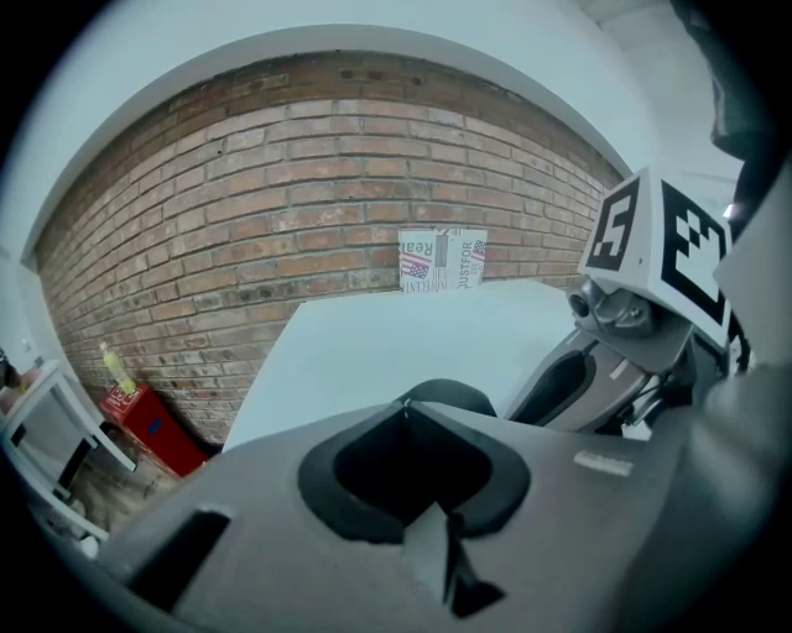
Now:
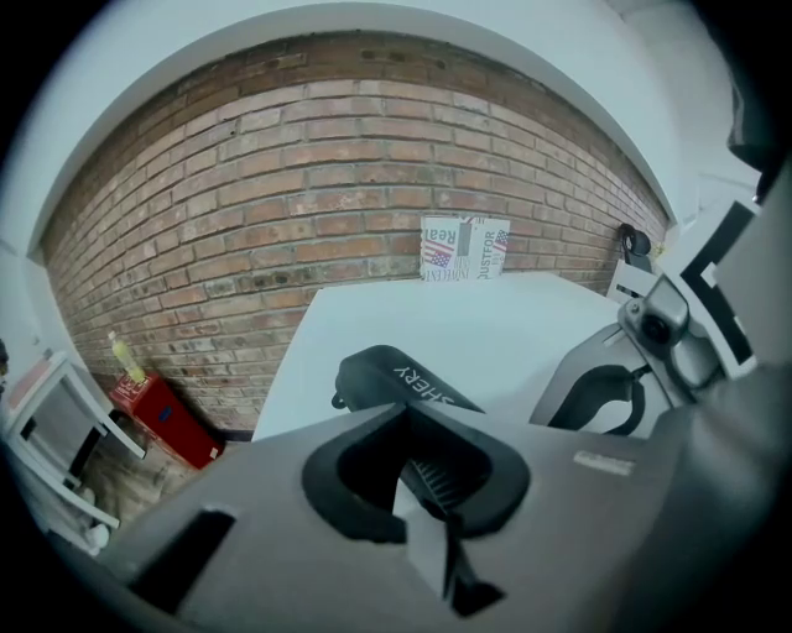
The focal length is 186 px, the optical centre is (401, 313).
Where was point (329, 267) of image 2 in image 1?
[311, 281]
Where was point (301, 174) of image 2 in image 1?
[283, 192]
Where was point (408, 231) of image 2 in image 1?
[387, 245]
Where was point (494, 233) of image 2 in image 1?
[471, 243]
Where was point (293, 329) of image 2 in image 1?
[278, 342]
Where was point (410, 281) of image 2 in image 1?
[390, 293]
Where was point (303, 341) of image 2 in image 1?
[281, 353]
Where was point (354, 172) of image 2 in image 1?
[333, 189]
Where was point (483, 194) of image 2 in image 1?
[460, 206]
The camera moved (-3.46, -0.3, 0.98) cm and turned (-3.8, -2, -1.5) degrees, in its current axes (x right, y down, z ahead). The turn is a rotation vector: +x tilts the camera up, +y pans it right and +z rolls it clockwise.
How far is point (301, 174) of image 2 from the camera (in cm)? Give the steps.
In image 1: (283, 192)
Lens distortion: too large to triangulate
Depth by eye ≈ 34.7 cm
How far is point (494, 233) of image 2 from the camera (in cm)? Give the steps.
In image 1: (471, 243)
Lens distortion: too large to triangulate
Depth by eye ≈ 45.5 cm
